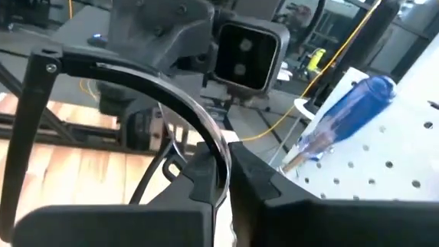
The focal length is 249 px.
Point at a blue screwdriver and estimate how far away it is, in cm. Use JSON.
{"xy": [347, 116], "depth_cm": 21.0}
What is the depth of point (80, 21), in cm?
108.1
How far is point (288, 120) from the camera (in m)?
3.404
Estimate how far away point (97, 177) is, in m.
0.578
